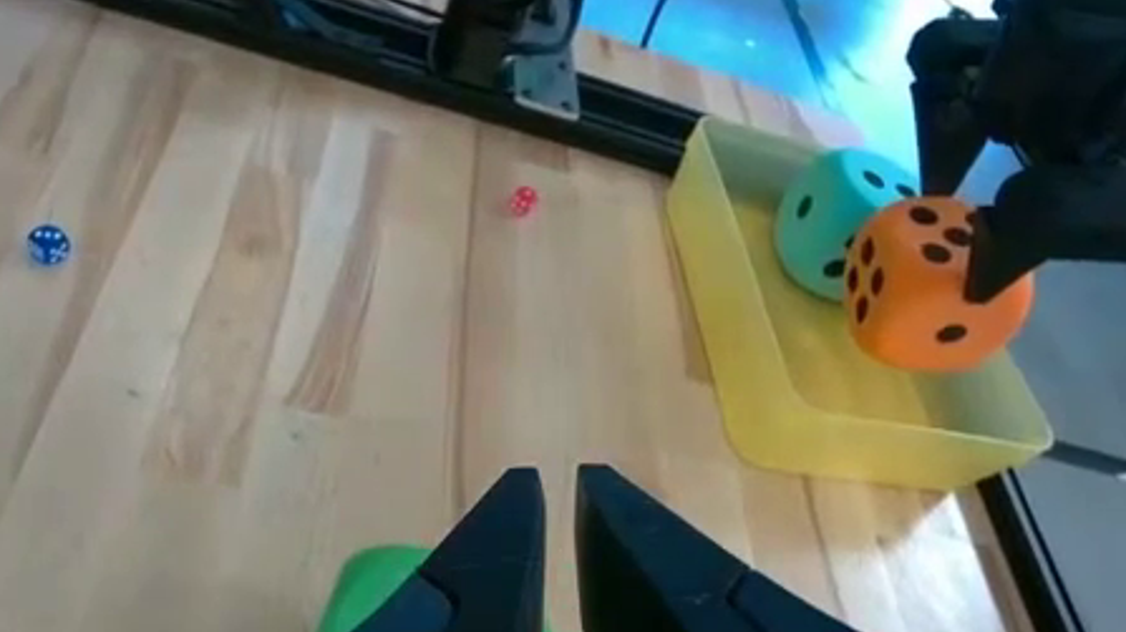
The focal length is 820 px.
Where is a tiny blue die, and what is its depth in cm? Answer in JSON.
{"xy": [44, 242], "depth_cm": 39.5}
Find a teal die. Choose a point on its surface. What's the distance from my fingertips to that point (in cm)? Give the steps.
Where the fingertips would meet: at (575, 512), depth ≈ 10.9 cm
Teal die: at (850, 185), depth ≈ 54.3 cm
Forward = object depth - fingertip depth = 54.3 - 10.9 = 43.4 cm
Right of the fingertips ≈ 22.5 cm
Down from the fingertips ≈ -14.3 cm
Total distance = sqrt(forward^2 + right^2 + down^2) = sqrt(43.4^2 + 22.5^2 + (-14.3)^2) = 50.9 cm
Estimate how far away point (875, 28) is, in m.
3.307
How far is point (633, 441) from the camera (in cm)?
45.5
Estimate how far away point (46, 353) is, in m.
0.371
